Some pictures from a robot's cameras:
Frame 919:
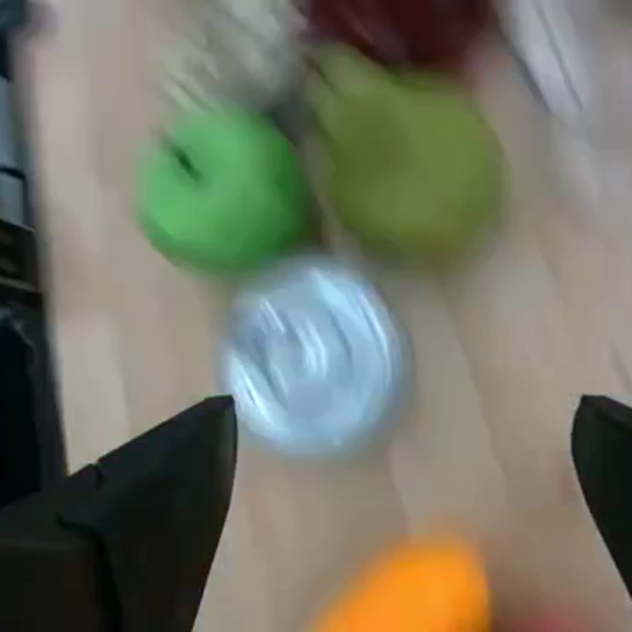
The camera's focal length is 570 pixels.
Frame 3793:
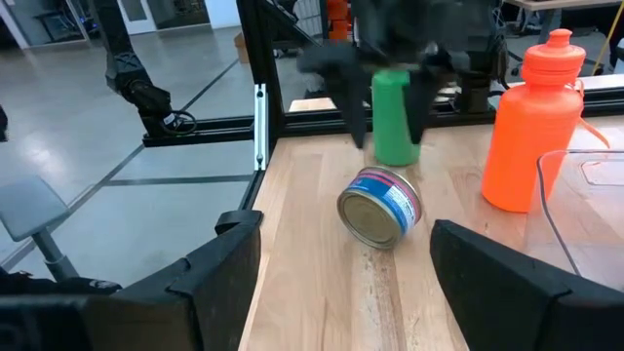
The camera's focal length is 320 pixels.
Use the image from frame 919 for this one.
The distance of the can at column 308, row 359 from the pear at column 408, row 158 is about 95 millimetres.
